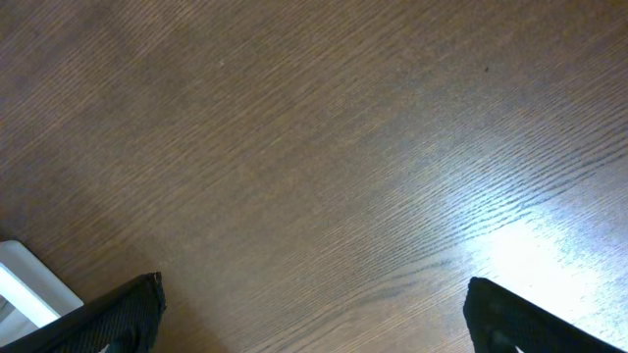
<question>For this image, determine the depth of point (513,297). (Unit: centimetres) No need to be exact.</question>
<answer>8 centimetres</answer>
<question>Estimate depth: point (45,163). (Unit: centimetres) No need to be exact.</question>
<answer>24 centimetres</answer>
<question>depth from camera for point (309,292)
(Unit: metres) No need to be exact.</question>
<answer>0.27 metres</answer>
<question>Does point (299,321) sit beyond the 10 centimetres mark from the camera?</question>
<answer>yep</answer>
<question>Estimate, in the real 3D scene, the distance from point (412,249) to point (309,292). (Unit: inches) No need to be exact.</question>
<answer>4 inches</answer>
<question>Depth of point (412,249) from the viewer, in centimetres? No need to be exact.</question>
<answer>26 centimetres</answer>
